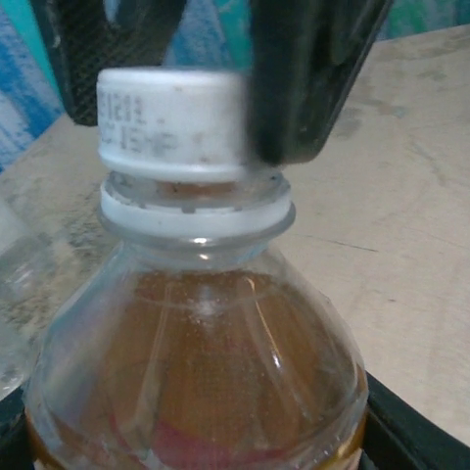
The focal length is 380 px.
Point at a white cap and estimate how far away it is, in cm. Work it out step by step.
Position in the image: (170, 122)
Opposite edges: (179, 69), (179, 181)
Apparent span = 181 - 69 = 112 px
Physical span ~ 1.3 cm
Distance = focal length * physical span / apparent span = 380 * 1.3 / 112 = 4.4 cm
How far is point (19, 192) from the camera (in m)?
0.55
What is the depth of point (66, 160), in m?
0.57
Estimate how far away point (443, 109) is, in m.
0.35
